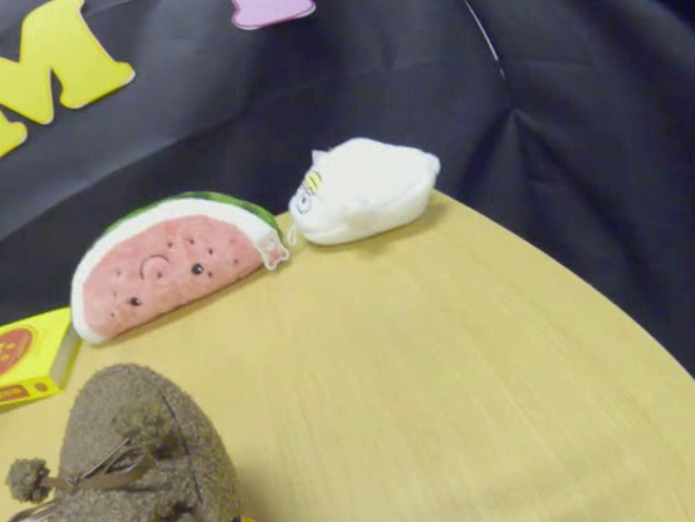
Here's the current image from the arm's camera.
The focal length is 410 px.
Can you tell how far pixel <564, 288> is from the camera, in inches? 16.1 in.
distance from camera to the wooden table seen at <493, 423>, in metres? 0.275 m.
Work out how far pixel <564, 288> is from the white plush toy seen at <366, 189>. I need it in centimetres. 26.7 cm.
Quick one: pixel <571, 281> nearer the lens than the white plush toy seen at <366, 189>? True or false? True.
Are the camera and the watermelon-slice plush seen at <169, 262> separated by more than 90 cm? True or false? False.
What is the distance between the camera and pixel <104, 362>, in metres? 0.438 m.
